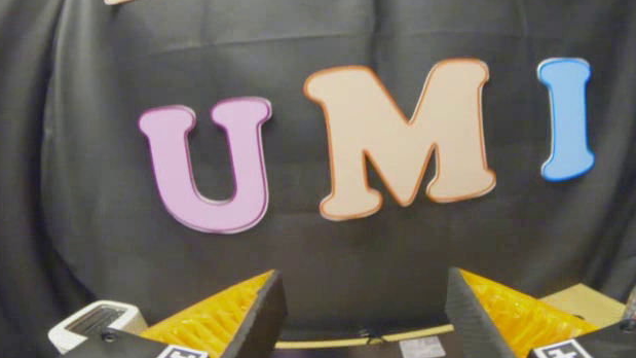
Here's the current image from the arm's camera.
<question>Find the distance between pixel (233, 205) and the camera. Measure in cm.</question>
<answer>~65.8 centimeters</answer>
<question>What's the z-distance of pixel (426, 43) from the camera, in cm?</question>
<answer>~57.8 centimeters</answer>
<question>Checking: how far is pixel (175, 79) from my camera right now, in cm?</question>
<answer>~63.4 centimeters</answer>
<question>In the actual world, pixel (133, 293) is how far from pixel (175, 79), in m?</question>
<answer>~0.600 meters</answer>
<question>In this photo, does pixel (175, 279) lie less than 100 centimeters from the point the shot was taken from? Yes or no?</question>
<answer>yes</answer>
